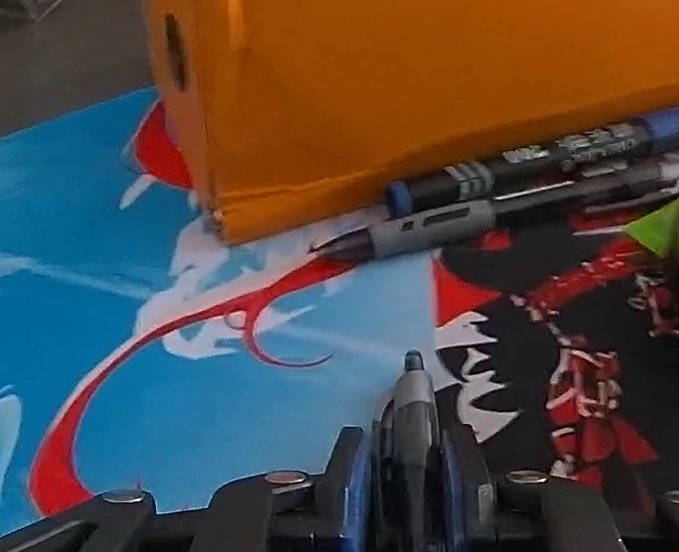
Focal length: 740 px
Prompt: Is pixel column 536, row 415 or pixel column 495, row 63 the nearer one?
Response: Pixel column 536, row 415.

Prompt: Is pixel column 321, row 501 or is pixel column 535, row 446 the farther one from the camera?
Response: Pixel column 535, row 446.

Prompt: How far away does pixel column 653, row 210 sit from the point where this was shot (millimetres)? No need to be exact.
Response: 234 millimetres.

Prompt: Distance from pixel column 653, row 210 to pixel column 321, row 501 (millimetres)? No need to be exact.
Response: 180 millimetres.

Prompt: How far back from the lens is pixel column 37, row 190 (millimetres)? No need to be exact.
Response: 279 millimetres.

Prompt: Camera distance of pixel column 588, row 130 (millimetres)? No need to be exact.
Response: 253 millimetres.

